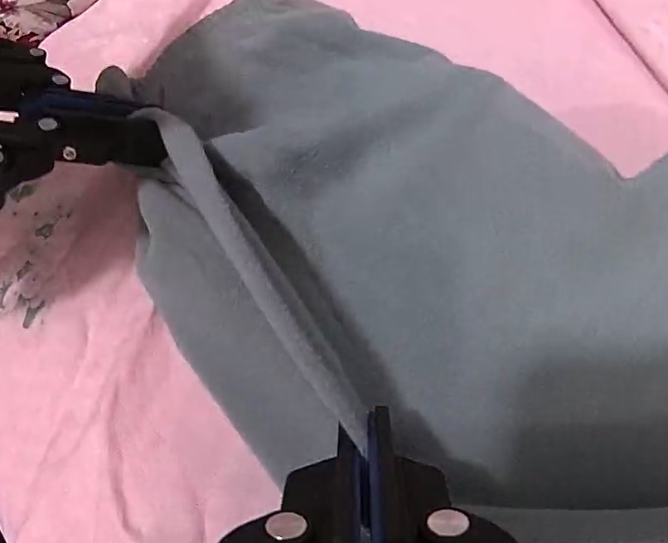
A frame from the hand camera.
Looking through the camera, the point at (67, 95) is about 6.8 inches away.
Looking through the camera, the point at (225, 505) is about 5.3 inches away.
Between the point at (219, 86) and the point at (490, 200), the distance is 4.6 inches.
The distance from the camera to the point at (374, 98) is 7.0 inches.
The point at (219, 86) sits 7.7 inches from the camera.
